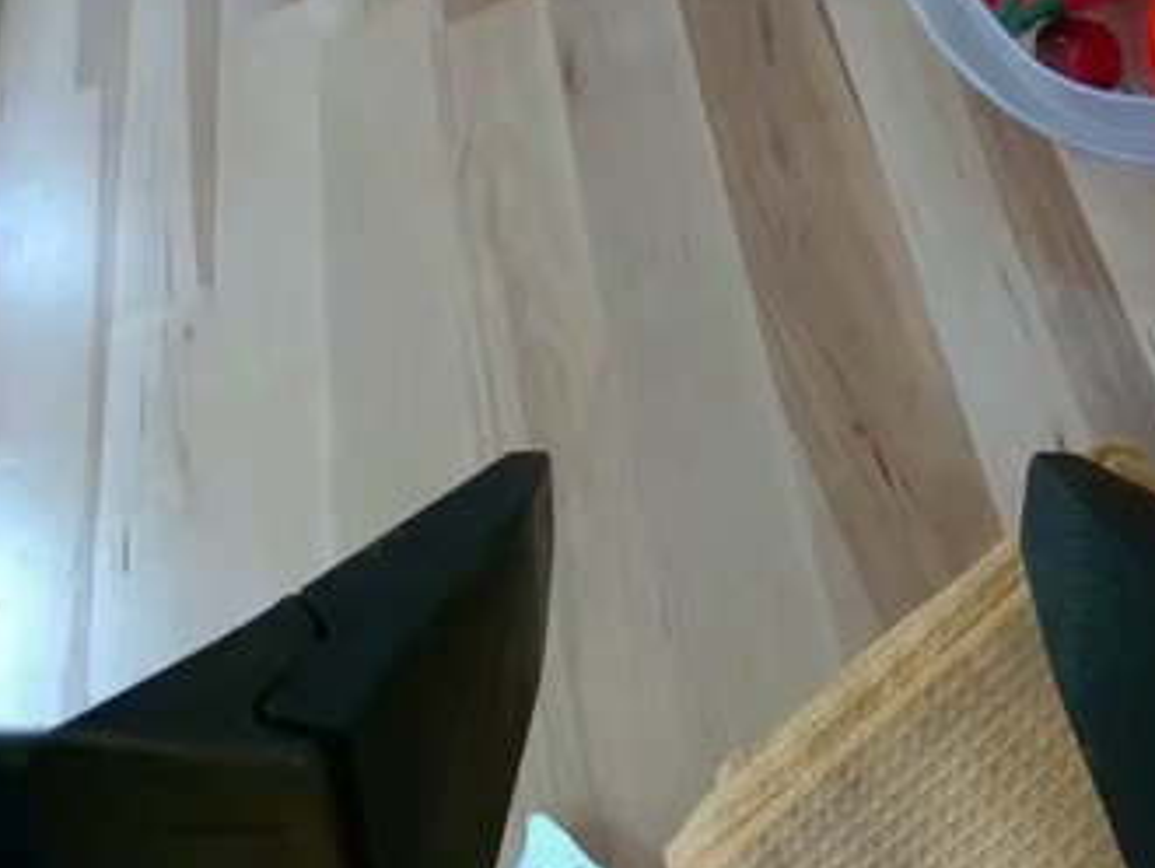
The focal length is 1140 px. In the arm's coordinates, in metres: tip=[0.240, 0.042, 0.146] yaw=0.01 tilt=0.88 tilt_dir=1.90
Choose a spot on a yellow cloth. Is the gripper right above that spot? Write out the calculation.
Yellow cloth: at (883, 827)
Spot straight below the gripper: (996, 696)
Error right in the picture ≈ -0.025 m
Error up in the picture ≈ -0.022 m
Picture right, in the arm's axes = (cos(yaw), sin(yaw)) = (cos(0.01), sin(0.01)) = (1.000, 0.010)
Picture up, in the arm's axes = (-sin(yaw), cos(yaw)) = (-0.010, 1.000)
Move = error right · picture right + error up · picture up = -0.025 · (1.000, 0.010) + (-0.022) · (-0.010, 1.000) = (-0.025, -0.022) m
New position = tip + move = (0.240, 0.042) + (-0.025, -0.022) = (0.215, 0.020) m
Distance to move = √((-0.025)² + (-0.022)²) = 0.033 m
Lined up (within 0.02 m)? 0.033 ≥ 0.02, so no
